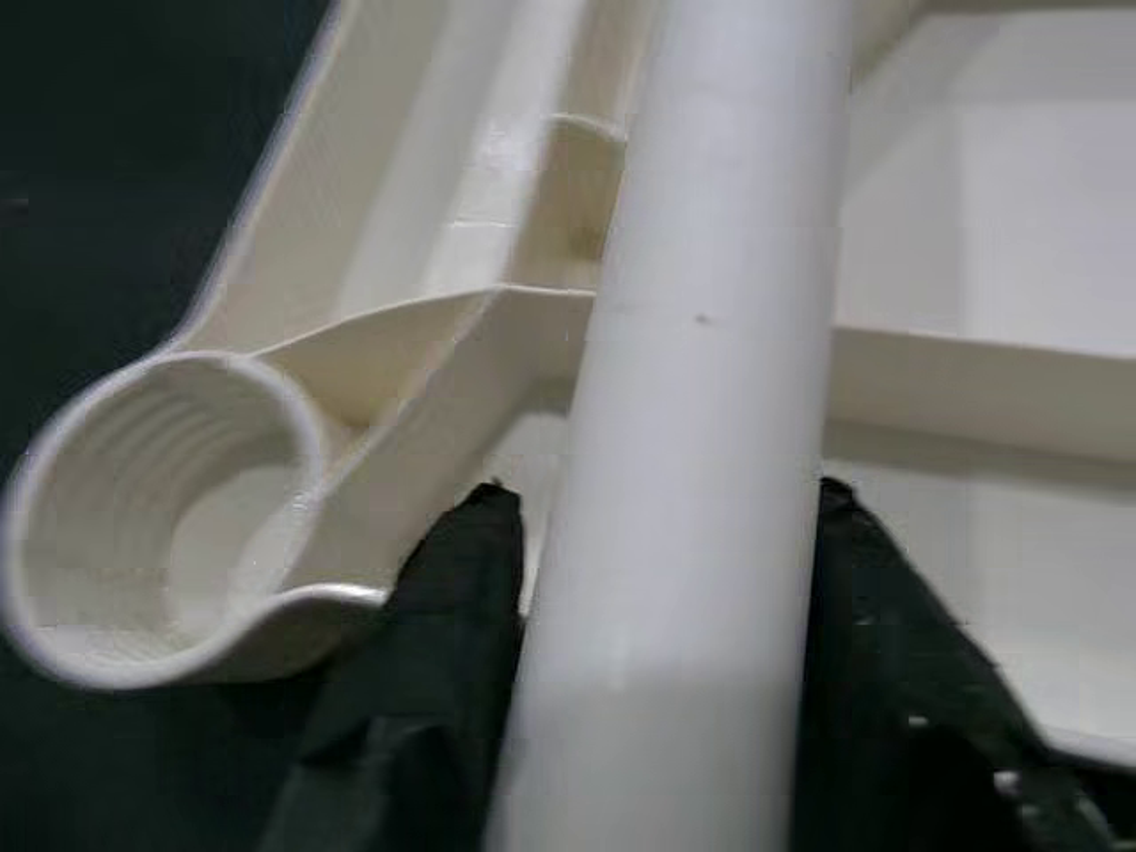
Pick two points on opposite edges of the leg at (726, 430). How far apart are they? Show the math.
Actual size ≈ 2.8 cm
Opposite edges: (571, 417), (820, 439)
Size in pixels = sqrt((820 - 571)^2 + (439 - 417)^2) = 250 px
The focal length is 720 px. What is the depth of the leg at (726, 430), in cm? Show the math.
Distance from the camera = focal length * actual size / size in pixels = 720 * 2.8 / 250 = 8.1 cm
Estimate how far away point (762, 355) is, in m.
0.080
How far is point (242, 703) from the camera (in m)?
0.117
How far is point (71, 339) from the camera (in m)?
0.159
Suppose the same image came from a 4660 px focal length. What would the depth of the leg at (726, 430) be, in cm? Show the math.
Distance from the camera = focal length * actual size / size in pixels = 4660 * 2.8 / 250 = 52.2 cm
